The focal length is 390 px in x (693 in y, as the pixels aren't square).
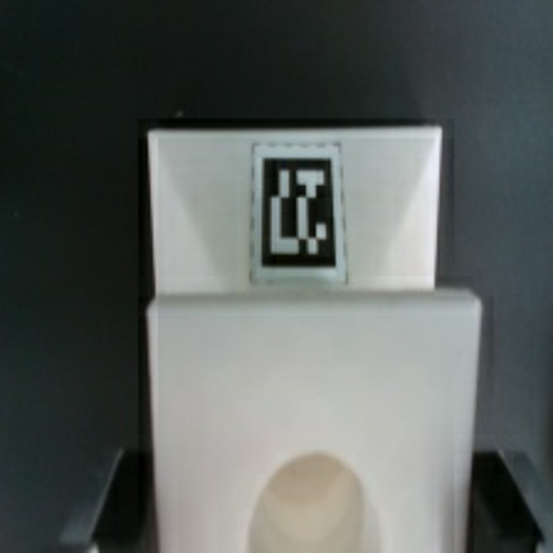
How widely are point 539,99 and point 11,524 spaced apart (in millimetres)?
199

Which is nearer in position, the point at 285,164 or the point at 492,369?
the point at 285,164

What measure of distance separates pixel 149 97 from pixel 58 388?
0.065m

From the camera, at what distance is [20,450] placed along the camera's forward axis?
136mm

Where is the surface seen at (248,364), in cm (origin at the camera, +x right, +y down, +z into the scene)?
(-0.7, 1.1, 8.2)

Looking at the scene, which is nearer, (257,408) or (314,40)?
(257,408)

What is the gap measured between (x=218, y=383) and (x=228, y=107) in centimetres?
5.9

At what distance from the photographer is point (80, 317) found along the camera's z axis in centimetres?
13.1

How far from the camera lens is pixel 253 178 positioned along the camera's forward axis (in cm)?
10.7

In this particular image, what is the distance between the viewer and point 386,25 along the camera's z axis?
4.81 inches

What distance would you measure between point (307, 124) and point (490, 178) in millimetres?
61

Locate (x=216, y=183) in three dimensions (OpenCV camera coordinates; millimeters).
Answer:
(-18, -14, 107)

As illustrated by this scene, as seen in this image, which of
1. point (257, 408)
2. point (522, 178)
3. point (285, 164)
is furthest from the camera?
point (522, 178)

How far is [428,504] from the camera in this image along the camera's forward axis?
0.088 meters

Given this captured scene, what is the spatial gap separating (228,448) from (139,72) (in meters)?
0.075

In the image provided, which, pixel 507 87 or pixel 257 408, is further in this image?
pixel 507 87

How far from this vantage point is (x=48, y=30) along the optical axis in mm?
120

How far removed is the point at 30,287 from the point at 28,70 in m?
0.039

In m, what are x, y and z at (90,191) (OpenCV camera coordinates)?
(-0.061, -0.015, 0.126)

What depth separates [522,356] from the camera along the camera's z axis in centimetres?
13.6

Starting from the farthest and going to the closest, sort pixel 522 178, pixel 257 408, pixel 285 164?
1. pixel 522 178
2. pixel 285 164
3. pixel 257 408

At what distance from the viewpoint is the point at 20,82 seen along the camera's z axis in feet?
0.398

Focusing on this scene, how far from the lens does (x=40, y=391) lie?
0.439ft
